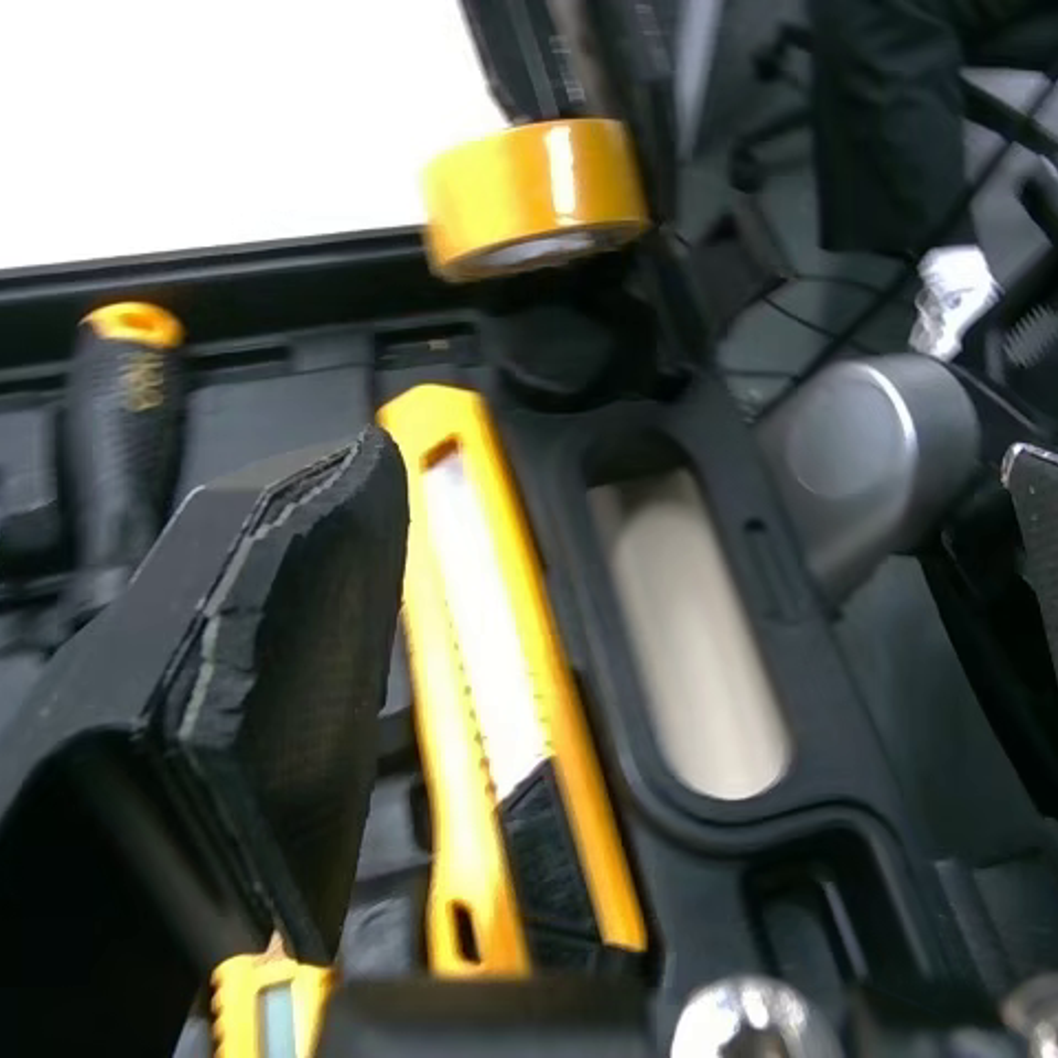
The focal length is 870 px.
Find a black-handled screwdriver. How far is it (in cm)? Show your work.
Position in the image: (124, 397)
Endpoints: (68, 463), (180, 468)
Size in the image = sqrt((180 - 68)^2 + (468 - 463)^2) = 112 px
True size ≈ 2.4 cm
Distance = focal length * true size / size in the image = 870 * 2.4 / 112 = 18.6 cm
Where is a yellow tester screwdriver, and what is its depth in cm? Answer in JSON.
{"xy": [516, 792], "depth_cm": 16.1}
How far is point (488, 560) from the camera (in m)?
0.19
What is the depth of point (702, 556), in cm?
20.4
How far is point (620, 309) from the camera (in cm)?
22.7
